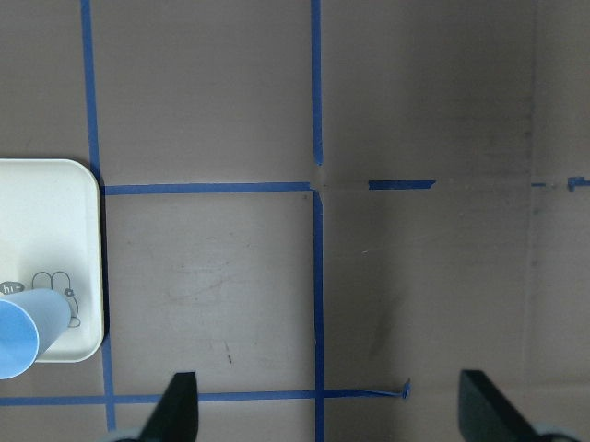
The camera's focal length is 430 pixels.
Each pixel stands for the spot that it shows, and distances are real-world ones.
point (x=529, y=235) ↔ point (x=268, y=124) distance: 32 centimeters.
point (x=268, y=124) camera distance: 46 centimeters.
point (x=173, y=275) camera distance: 47 centimeters.
